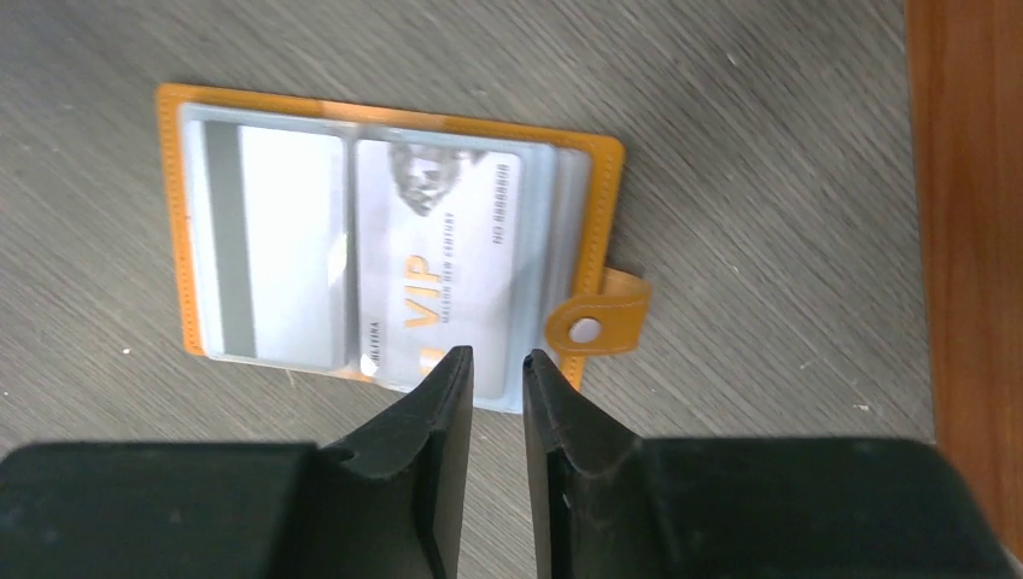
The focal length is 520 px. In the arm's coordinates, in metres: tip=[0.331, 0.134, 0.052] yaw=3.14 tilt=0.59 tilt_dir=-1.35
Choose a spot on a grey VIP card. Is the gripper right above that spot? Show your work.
Grey VIP card: pixel (440, 259)
Spot straight below the gripper: (507, 325)
Offset right in the picture ≈ -0.021 m
Offset up in the picture ≈ 0.022 m
Picture right, in the arm's axes = (cos(yaw), sin(yaw)) = (cos(3.14), sin(3.14)) = (-1.000, 0.002)
Picture up, in the arm's axes = (-sin(yaw), cos(yaw)) = (-0.002, -1.000)
Move = offset right × picture right + offset up × picture up = -0.021 × (-1.000, 0.002) + 0.022 × (-0.002, -1.000) = (0.021, -0.022) m
New position = tip + move = (0.331, 0.134) + (0.021, -0.022) = (0.352, 0.112) m
Distance to move = √(0.021² + (-0.022)²) = 0.030 m
Lined up (within 0.02 m)? 0.030 ≥ 0.02, so no
